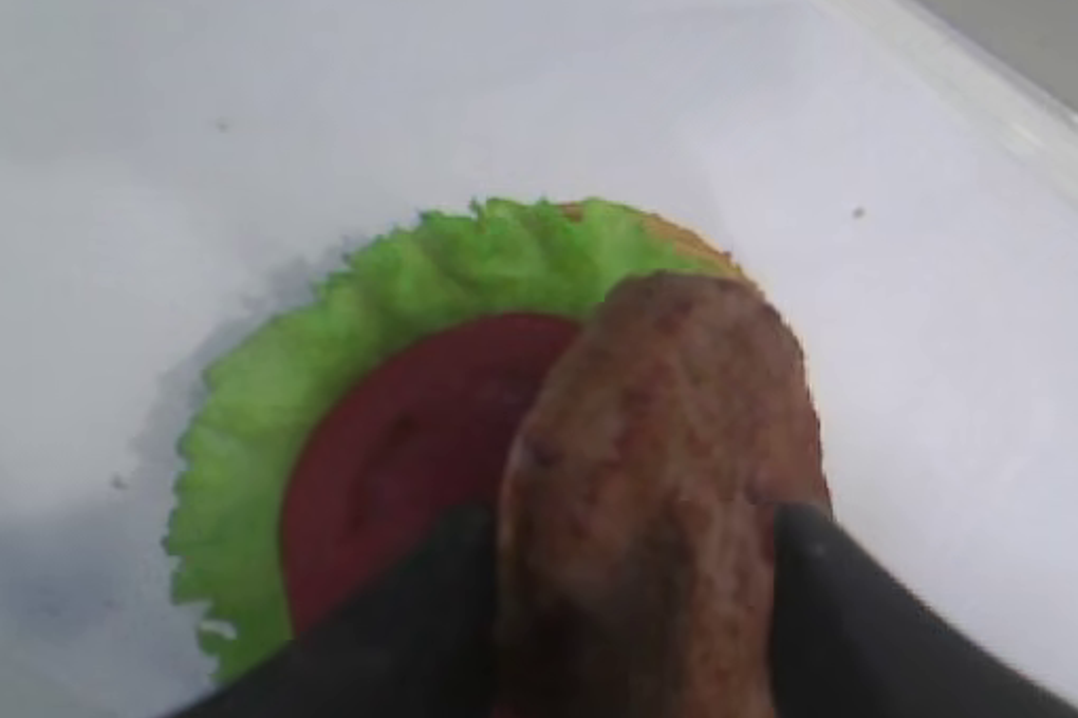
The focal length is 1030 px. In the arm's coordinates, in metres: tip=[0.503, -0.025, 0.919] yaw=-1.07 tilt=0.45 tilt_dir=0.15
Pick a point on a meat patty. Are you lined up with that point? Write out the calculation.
Meat patty: pixel (649, 605)
Spot straight below the gripper: (640, 582)
Gap right in the image ≈ -0.001 m
Gap up in the image ≈ 0.000 m
Image right, in the arm's axes = (cos(yaw), sin(yaw)) = (cos(-1.07), sin(-1.07)) = (0.480, -0.877)
Image up, in the arm's axes = (-sin(yaw), cos(yaw)) = (0.877, 0.480)
Move = gap right × image right + gap up × image up = -0.001 × (0.480, -0.877) + 0.000 × (0.877, 0.480) = (0.000, 0.001) m
Target = tip + move = (0.503, -0.025) + (0.000, 0.001) = (0.503, -0.024) m
Length of the move = √(0.000² + 0.001²) = 0.001 m
Lined up (within 0.02 m)? 0.001 < 0.02, so yes
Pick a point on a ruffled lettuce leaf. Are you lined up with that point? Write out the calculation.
Ruffled lettuce leaf: pixel (311, 372)
Spot straight below the gripper: (640, 582)
Gap right in the image ≈ -0.047 m
Gap up in the image ≈ 0.027 m
Image right, in the arm's axes = (cos(yaw), sin(yaw)) = (cos(-1.07), sin(-1.07)) = (0.480, -0.877)
Image up, in the arm's axes = (-sin(yaw), cos(yaw)) = (0.877, 0.480)
Move = gap right × image right + gap up × image up = -0.047 × (0.480, -0.877) + 0.027 × (0.877, 0.480) = (0.001, 0.054) m
Target = tip + move = (0.503, -0.025) + (0.001, 0.054) = (0.504, 0.029) m
Length of the move = √(0.001² + 0.054²) = 0.054 m
Lined up (within 0.02 m)? 0.054 ≥ 0.02, so no
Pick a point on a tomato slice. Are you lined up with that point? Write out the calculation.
Tomato slice: pixel (396, 469)
Spot straight below the gripper: (640, 582)
Gap right in the image ≈ -0.032 m
Gap up in the image ≈ 0.010 m
Image right, in the arm's axes = (cos(yaw), sin(yaw)) = (cos(-1.07), sin(-1.07)) = (0.480, -0.877)
Image up, in the arm's axes = (-sin(yaw), cos(yaw)) = (0.877, 0.480)
Move = gap right × image right + gap up × image up = -0.032 × (0.480, -0.877) + 0.010 × (0.877, 0.480) = (-0.007, 0.033) m
Target = tip + move = (0.503, -0.025) + (-0.007, 0.033) = (0.496, 0.008) m
Length of the move = √((-0.007)² + 0.033²) = 0.034 m
Lined up (within 0.02 m)? 0.034 ≥ 0.02, so no
